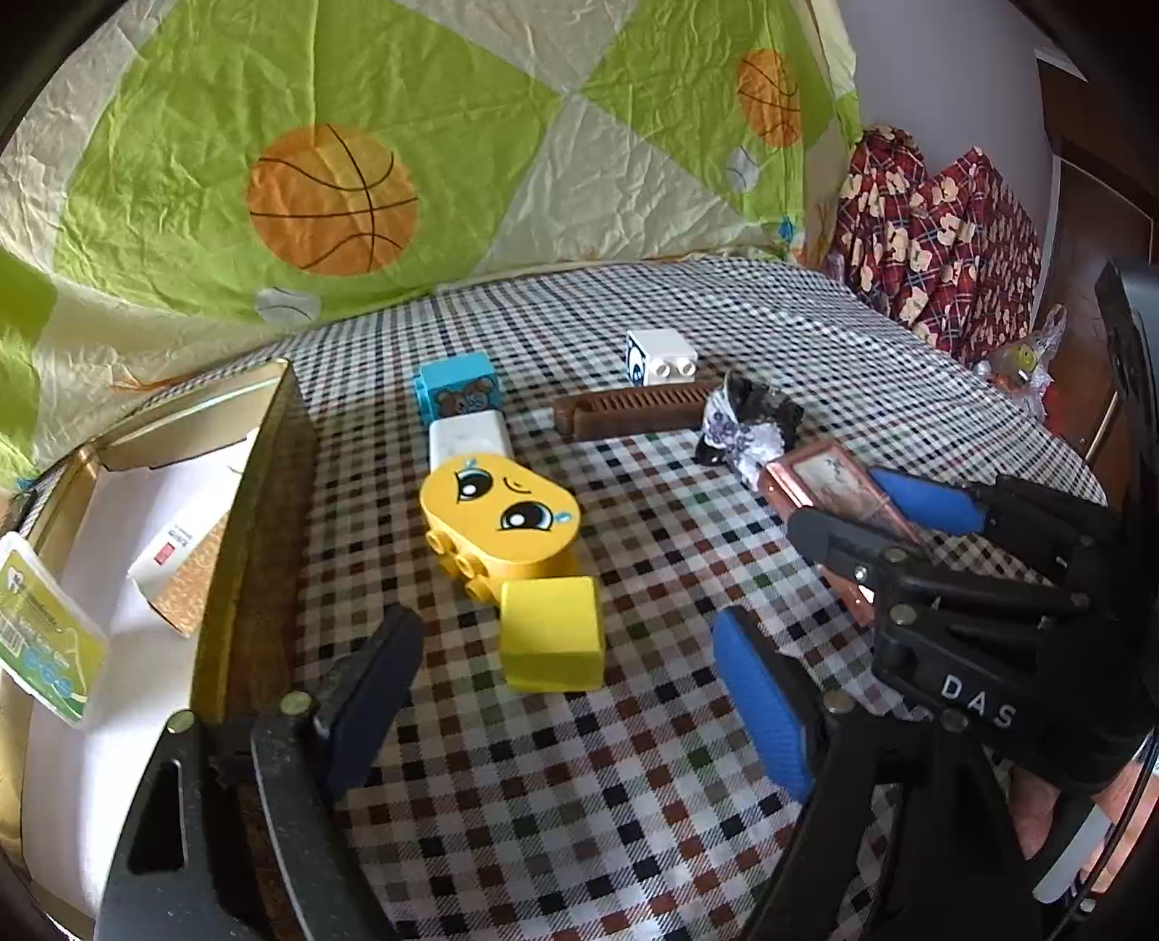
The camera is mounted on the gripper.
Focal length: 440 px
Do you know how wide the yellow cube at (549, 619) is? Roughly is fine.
Best guess: 3 centimetres.

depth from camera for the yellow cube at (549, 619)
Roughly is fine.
Depth: 12 centimetres.

